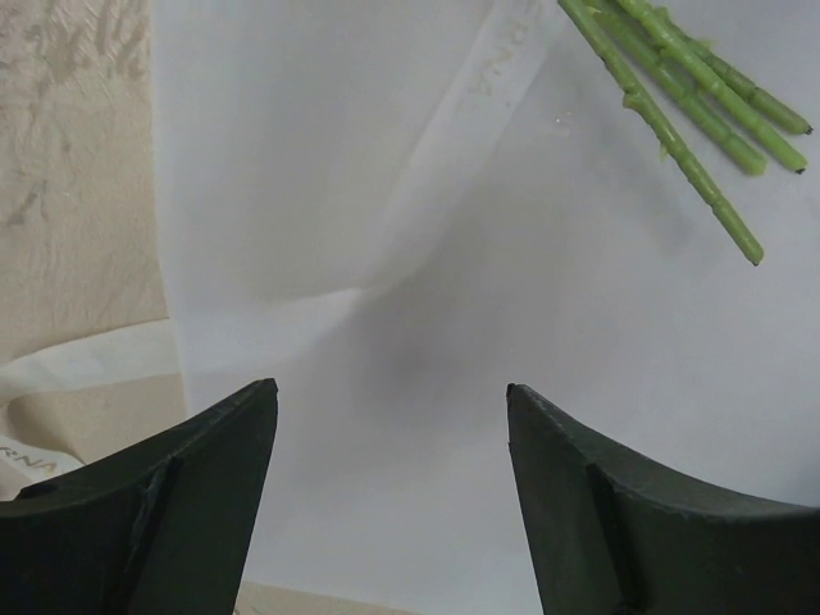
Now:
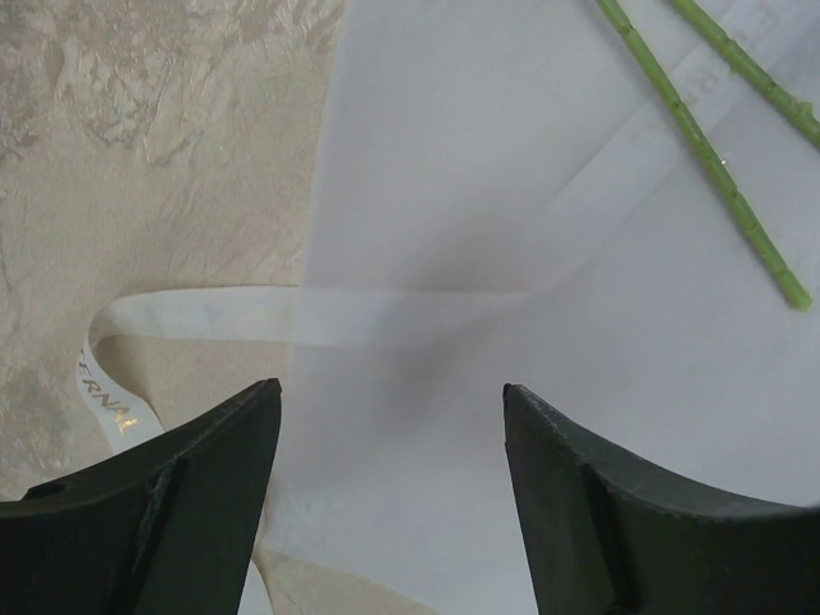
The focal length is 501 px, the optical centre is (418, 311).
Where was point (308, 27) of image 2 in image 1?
[114, 55]
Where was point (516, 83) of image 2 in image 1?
[331, 71]
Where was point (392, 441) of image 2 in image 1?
[307, 446]
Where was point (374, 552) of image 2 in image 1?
[320, 553]
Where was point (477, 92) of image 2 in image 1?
[295, 88]
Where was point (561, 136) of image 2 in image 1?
[389, 115]
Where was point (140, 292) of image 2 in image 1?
[34, 350]
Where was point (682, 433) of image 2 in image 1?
[579, 386]
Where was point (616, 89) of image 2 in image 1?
[431, 55]
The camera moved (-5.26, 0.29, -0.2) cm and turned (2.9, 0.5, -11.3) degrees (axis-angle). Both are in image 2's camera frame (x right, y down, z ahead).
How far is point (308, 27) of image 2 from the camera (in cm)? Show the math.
Match in image 1: (114, 55)
Lens distortion: small
With the camera's turn undone = (114, 55) rotated by (-2.9, -0.5, 11.3) degrees = (169, 32)
Parallax in x = 169 - 308 = -139 px
Pixels from centre = 169 - 418 = -249 px
Depth = (focal length · move right - pixels from centre · move ahead) / parallax = (501 · (-5.26) - (-249) · (-0.2)) / (-139) = (-2635.26 - 49.8) / (-139) = -2685.06 / (-139) = 19.3 cm
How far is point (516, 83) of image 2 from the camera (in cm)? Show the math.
Match in image 1: (331, 71)
Lens distortion: small
With the camera's turn undone = (331, 71) rotated by (-2.9, -0.5, 11.3) degrees = (374, 89)
Parallax in x = 374 - 516 = -142 px
Pixels from centre = 374 - 418 = -44 px
Depth = (focal length · move right - pixels from centre · move ahead) / parallax = (501 · (-5.26) - (-44) · (-0.2)) / (-142) = (-2635.26 - 8.8) / (-142) = -2644.06 / (-142) = 18.6 cm
